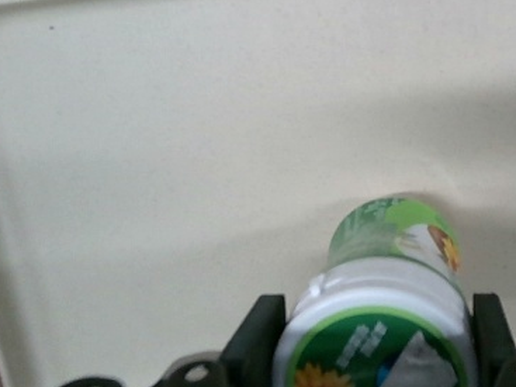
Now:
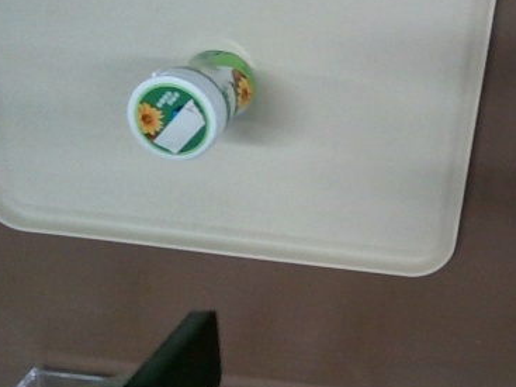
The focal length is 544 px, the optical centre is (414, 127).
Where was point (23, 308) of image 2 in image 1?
out of view
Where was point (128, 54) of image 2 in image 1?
[250, 233]
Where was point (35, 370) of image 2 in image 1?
out of view
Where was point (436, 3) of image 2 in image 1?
out of view
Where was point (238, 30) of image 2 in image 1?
[427, 152]
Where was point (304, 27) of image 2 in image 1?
out of view
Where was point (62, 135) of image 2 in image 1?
out of view
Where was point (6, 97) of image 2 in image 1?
[70, 345]
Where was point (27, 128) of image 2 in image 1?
out of view
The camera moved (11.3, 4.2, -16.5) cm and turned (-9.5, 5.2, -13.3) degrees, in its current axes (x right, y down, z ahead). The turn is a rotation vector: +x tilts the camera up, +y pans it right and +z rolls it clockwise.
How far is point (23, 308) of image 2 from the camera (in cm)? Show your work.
Match in image 1: out of view, so can't triangulate
Depth ≈ 47.8 cm
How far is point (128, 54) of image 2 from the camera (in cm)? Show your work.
Match in image 1: (250, 233)
Lens distortion: small
Corrected for the turn = (250, 233) rotated by (9.5, -5.2, 13.3) degrees = (187, 97)
Parallax in x = 187 − 128 = 59 px
Pixels from centre = 187 − 414 = -227 px
Depth = (focal length × move right − pixels from centre × move ahead) / parallax = (544 × 11.3 − (-227) × (-16.5)) / 59 = (6147.2 − 3745.5) / 59 = 2401.7 / 59 = 40.7 cm
